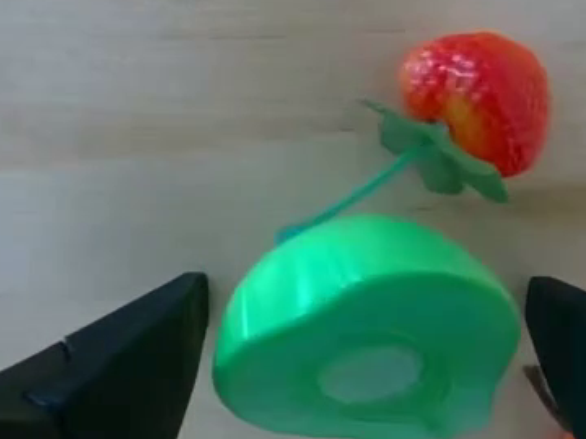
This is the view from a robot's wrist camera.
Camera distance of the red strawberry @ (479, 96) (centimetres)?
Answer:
It's 8.7 cm away.
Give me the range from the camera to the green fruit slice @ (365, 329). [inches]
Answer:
Looks like 3.4 in.
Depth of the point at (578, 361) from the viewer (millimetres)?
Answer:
Maybe 83 mm.
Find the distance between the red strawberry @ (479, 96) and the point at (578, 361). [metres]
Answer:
About 0.046 m.
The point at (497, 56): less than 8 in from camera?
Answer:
yes
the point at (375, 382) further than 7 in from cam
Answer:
no
